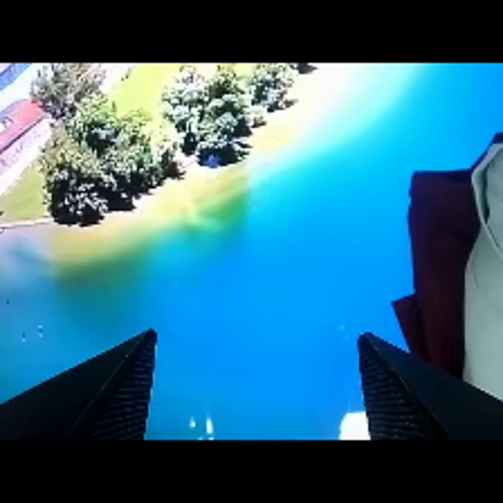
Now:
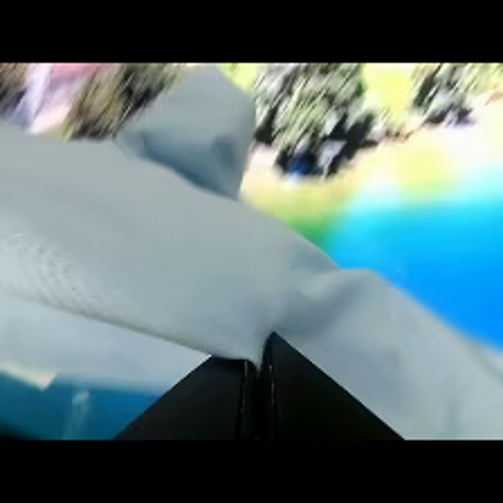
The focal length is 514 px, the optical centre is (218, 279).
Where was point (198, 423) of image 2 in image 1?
on the gripper
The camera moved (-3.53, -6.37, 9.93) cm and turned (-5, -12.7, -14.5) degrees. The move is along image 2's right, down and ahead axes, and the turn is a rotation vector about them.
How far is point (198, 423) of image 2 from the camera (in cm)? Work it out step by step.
Same point in image 1: it moves with the camera, so can't triangulate
Depth ≈ 10.8 cm
